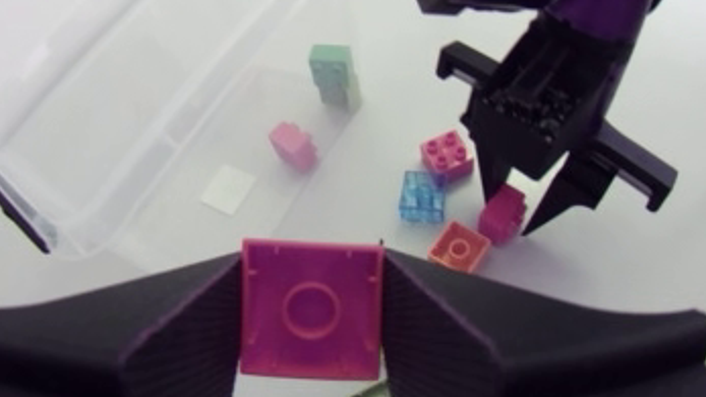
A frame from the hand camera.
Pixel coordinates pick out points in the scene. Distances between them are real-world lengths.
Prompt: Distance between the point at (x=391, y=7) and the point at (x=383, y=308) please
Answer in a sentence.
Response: The straight-line distance between the point at (x=391, y=7) and the point at (x=383, y=308) is 17.4 inches.

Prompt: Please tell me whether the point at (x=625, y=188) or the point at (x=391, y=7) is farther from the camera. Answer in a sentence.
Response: In this photo, of the point at (x=625, y=188) and the point at (x=391, y=7), the more distant one is the point at (x=391, y=7).

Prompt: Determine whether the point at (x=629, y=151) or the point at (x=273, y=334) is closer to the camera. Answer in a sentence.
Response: Of the two, the point at (x=629, y=151) and the point at (x=273, y=334), the one nearest the camera is the point at (x=273, y=334).

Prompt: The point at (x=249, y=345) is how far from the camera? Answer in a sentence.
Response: Measured from the camera, the point at (x=249, y=345) is 3.9 inches away.

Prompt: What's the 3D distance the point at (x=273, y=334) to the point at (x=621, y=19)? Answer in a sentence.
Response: A straight line from the point at (x=273, y=334) to the point at (x=621, y=19) would be 7.8 inches long.

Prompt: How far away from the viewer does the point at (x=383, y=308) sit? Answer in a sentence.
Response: Along the camera's viewing axis, the point at (x=383, y=308) is 4.0 inches out.

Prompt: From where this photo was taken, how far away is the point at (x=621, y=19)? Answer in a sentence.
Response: The estimated depth of the point at (x=621, y=19) from the camera is 7.0 inches.

